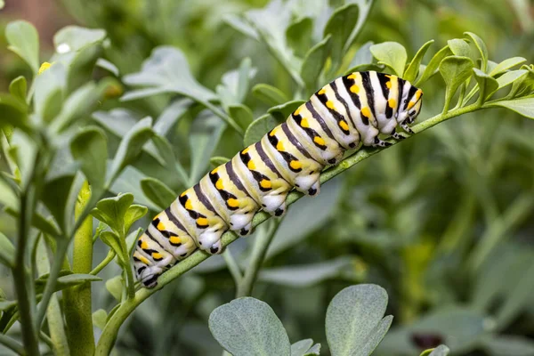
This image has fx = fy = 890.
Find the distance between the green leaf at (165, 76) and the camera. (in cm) 15.4
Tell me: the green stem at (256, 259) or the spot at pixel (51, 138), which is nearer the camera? spot at pixel (51, 138)
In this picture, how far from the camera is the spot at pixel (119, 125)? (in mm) 154
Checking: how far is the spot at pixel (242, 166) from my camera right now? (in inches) 5.4
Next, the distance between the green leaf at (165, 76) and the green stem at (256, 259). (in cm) 3.9
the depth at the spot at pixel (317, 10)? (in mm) 154
